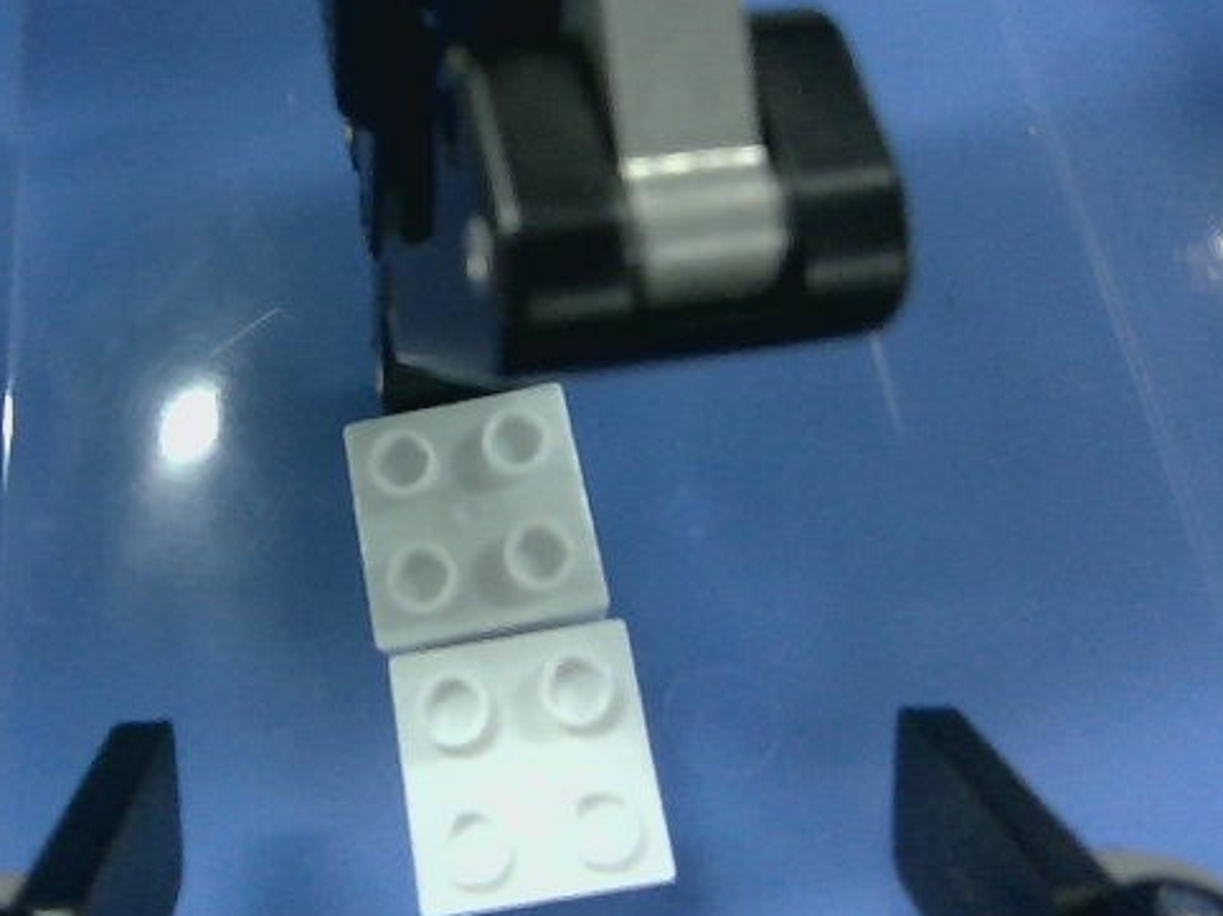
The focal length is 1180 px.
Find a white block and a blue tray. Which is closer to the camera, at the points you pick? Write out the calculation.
White block: pixel (529, 775), depth: about 14.9 cm
Blue tray: pixel (67, 227), depth: about 20.8 cm
Comparison: 14.9 < 20.8
Closer to the camera: white block
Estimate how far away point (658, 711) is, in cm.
16.9
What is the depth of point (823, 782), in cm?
16.4
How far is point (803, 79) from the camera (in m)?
0.078
